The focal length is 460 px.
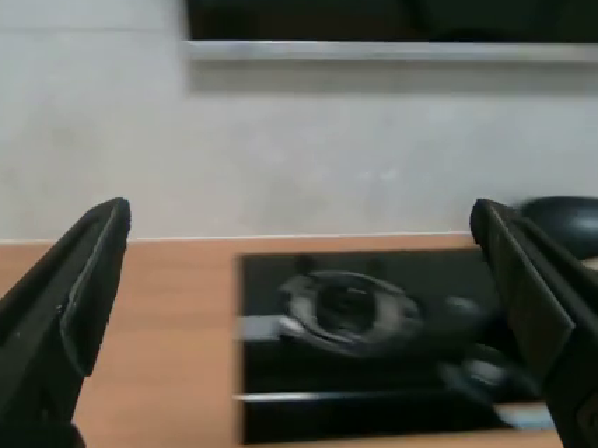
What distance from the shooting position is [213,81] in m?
0.826

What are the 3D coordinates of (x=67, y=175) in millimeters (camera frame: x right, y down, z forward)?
(-449, -94, 863)

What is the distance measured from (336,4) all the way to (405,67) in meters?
0.202

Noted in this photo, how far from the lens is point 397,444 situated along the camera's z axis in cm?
54.8

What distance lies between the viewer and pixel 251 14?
71.4 centimetres

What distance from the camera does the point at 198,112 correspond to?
2.780ft

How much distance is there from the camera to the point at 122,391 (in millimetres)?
582

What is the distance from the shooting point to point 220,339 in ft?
2.244

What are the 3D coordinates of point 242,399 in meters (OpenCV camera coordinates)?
(-0.072, 0.225, 0.585)

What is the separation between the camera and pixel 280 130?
0.891m

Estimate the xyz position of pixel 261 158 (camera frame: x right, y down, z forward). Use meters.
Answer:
(-0.076, -0.130, 0.912)

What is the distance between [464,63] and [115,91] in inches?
25.12

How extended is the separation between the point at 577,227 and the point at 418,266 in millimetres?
299

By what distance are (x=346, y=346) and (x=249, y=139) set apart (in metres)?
0.434

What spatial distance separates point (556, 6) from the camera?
29.45 inches

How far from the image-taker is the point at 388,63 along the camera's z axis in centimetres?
85.1

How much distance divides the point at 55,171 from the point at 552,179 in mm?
1031

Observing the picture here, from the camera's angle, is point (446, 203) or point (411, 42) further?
point (446, 203)

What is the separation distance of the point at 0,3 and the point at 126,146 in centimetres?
30.0
